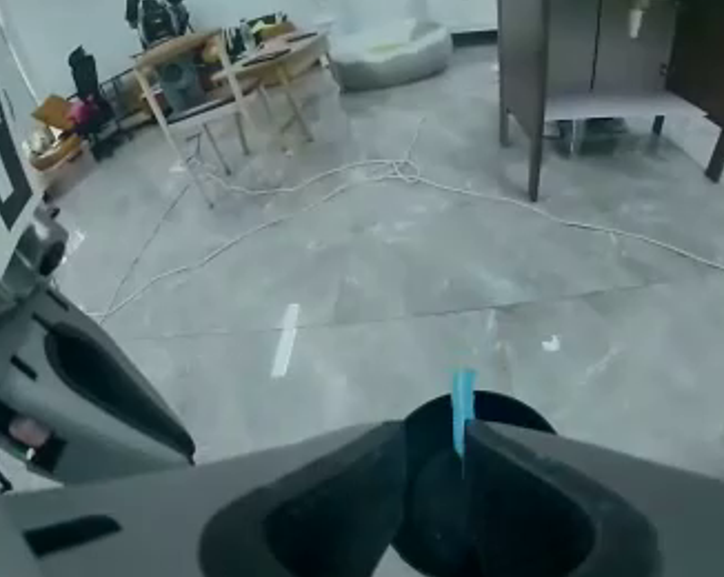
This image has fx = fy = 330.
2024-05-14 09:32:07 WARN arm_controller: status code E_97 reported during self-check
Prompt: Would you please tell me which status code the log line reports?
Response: Status code E_97

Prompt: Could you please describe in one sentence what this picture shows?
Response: A gripper holds a thin item above a grey floor, with cables, wooden furniture and assorted belongings visible in the room beyond.

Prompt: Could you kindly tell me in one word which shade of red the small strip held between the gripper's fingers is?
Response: Blue

Prompt: What's the depth to the point seen at (614, 32), in inches? Reply in plain English.
Response: From where the picture was taken, the point seen at (614, 32) is about 30.3 in away.

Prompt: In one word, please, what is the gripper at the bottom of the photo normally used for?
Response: Grasping

